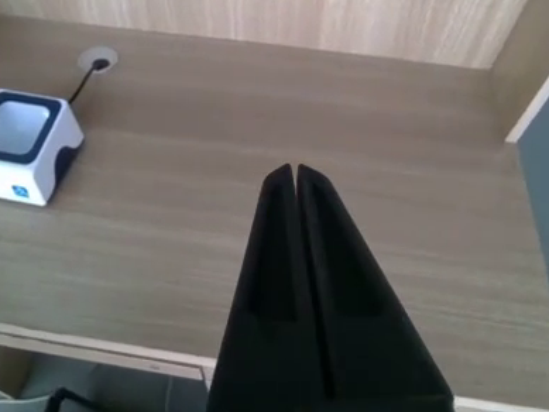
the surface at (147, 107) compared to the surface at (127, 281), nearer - The surface at (127, 281)
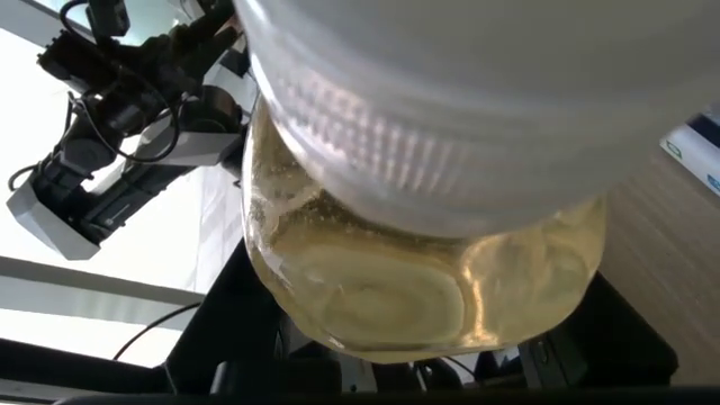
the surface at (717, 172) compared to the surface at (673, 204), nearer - The surface at (717, 172)
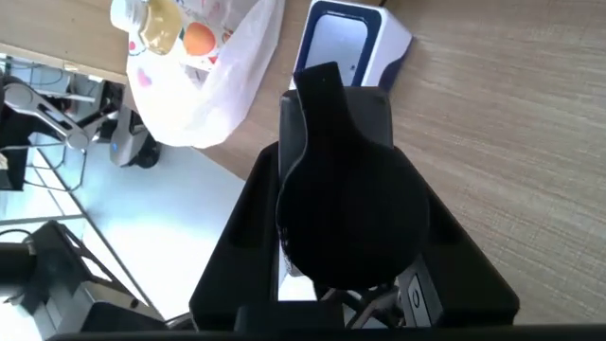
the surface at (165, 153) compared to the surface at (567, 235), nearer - The surface at (567, 235)
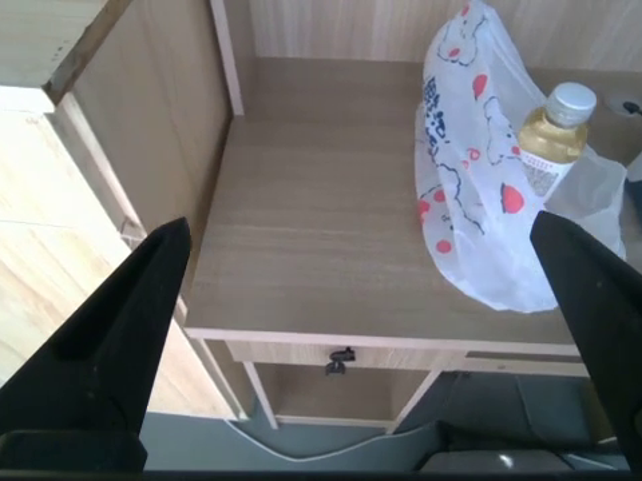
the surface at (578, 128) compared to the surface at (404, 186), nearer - The surface at (578, 128)
